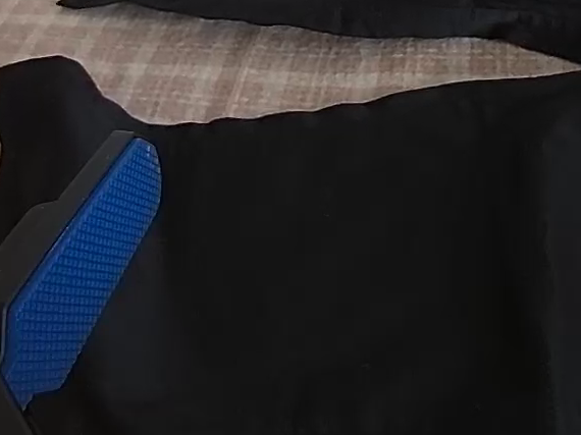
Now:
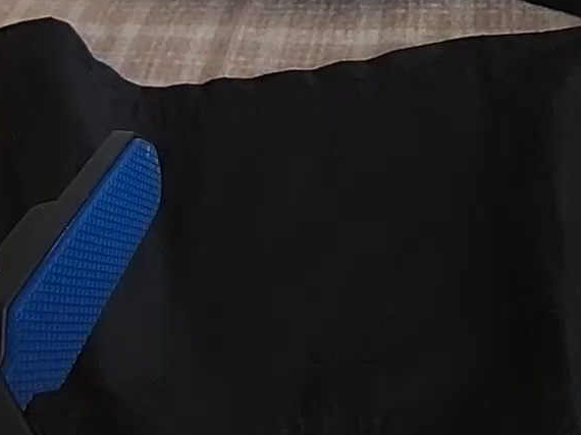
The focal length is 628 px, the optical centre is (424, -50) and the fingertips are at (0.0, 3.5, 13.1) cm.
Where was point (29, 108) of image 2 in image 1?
[35, 133]
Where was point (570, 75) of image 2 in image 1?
[559, 120]
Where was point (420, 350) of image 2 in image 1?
[411, 374]
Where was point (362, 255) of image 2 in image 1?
[358, 285]
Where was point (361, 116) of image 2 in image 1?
[357, 151]
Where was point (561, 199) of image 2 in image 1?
[547, 236]
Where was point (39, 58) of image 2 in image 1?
[48, 93]
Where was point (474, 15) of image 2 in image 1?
[469, 61]
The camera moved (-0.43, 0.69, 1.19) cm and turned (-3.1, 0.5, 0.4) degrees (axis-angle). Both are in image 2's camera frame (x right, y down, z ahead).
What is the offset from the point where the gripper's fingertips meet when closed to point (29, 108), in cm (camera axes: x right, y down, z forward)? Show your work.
Match in image 1: (35, 133)
Lens distortion: too large to triangulate
Estimated depth ≈ 23.9 cm
Right of the camera ≈ -18.1 cm
Down from the camera ≈ 7.2 cm
From the fingertips = (right, down, depth) − fingertips = (-18.1, 7.2, 23.9) − (0.0, 3.5, 13.1) = (-18.1, 3.7, 10.8) cm
Between the fingers? no
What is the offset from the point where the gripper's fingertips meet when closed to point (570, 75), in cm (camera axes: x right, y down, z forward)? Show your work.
Match in image 1: (559, 120)
Lens distortion: too large to triangulate
Estimated depth ≈ 25.7 cm
Right of the camera ≈ 6.2 cm
Down from the camera ≈ 5.3 cm
From the fingertips = (right, down, depth) − fingertips = (6.2, 5.3, 25.7) − (0.0, 3.5, 13.1) = (6.2, 1.8, 12.6) cm
Between the fingers? no
